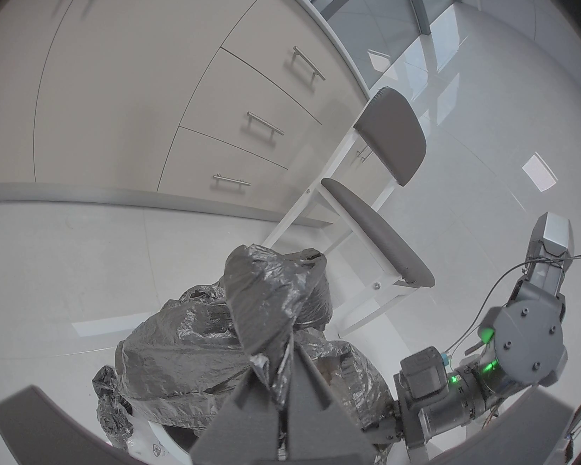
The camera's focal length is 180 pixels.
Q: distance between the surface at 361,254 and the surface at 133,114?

About 1.430m.

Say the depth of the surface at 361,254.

Around 1.317m.

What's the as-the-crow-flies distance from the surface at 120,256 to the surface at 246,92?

Roughly 0.564m.

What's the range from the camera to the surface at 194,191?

Maybe 0.571m.

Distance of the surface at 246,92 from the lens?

Looks like 0.421m.

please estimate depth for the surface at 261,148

Maybe 0.600m.

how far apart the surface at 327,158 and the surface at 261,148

Just about 0.354m.

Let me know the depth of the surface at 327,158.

Somewhere near 0.823m.

